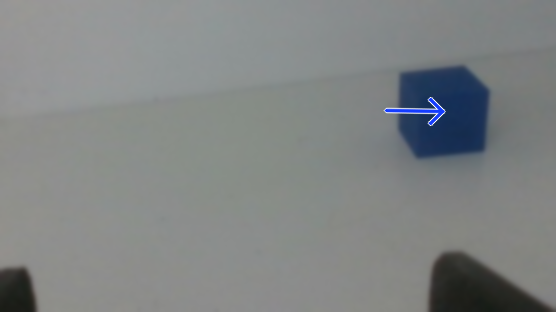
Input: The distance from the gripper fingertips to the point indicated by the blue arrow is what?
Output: 39.4 centimeters.
